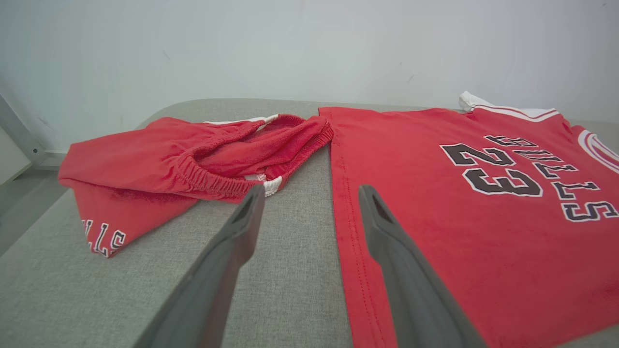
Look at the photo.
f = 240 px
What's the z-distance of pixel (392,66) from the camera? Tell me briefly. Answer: Pixel (392,66) has a depth from the camera of 0.540 meters.
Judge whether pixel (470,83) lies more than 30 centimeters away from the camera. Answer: Yes
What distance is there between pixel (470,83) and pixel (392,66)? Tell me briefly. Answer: Measured in 3D, the distance from pixel (470,83) to pixel (392,66) is 0.201 meters.
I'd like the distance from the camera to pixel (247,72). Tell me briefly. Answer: Pixel (247,72) is at a depth of 0.563 meters.
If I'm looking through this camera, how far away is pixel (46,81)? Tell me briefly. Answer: Measured from the camera, pixel (46,81) is 0.590 meters away.
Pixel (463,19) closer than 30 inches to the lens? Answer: Yes
